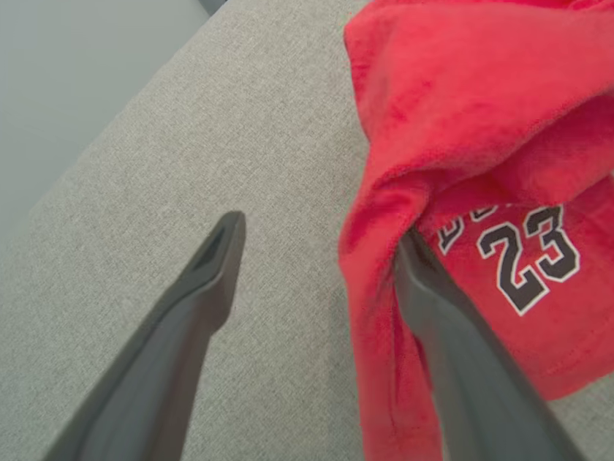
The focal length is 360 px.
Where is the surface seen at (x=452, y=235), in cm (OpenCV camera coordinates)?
(5.3, 0.2, 13.1)

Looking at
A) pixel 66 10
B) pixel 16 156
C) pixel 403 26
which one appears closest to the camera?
pixel 403 26

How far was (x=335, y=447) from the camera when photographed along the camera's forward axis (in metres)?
0.17

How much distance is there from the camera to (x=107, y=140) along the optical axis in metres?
0.30

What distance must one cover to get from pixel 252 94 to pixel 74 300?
0.19 m

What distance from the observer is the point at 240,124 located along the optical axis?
0.797 ft

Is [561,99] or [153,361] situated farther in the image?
[561,99]

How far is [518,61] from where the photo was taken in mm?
95

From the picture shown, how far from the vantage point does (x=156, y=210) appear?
245mm

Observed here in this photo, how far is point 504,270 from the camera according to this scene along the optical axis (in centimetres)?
13.3

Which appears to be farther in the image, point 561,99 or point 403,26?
point 403,26

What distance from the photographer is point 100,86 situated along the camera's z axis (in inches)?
23.38

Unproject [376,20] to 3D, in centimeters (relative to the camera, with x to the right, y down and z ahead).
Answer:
(2.6, -7.9, 12.8)

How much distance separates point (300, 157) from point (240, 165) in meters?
0.04

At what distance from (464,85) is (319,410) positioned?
155 mm

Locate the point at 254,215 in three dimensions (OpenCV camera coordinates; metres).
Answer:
(-0.032, -0.009, 0.217)

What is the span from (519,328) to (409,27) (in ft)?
0.37

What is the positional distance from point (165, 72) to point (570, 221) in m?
0.32

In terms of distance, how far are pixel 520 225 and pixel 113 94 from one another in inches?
27.19

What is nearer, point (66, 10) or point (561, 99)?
point (561, 99)

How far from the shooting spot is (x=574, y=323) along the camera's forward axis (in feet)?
0.43

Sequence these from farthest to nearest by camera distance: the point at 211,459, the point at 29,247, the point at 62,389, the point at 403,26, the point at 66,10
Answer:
the point at 66,10, the point at 29,247, the point at 62,389, the point at 211,459, the point at 403,26

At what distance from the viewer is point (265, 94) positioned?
245mm
